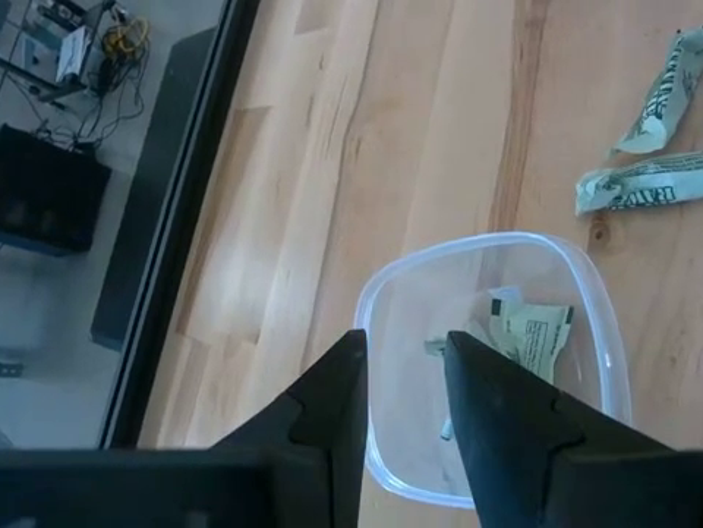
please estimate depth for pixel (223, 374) 30.4 cm
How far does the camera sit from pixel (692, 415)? 15.5 cm
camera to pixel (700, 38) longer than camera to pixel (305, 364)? no
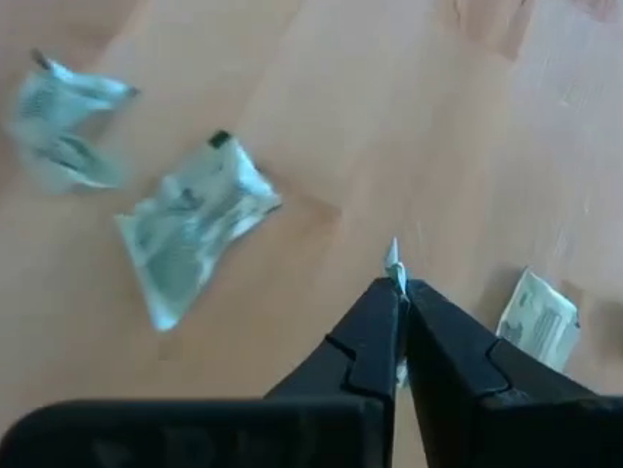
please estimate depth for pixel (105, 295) 14.0 cm
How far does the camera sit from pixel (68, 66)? 15.3 cm
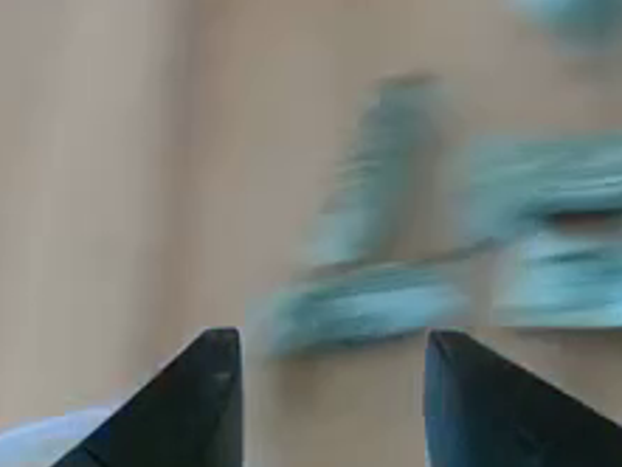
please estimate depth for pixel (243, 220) 25.5 cm
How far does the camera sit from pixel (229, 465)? 8.5 cm
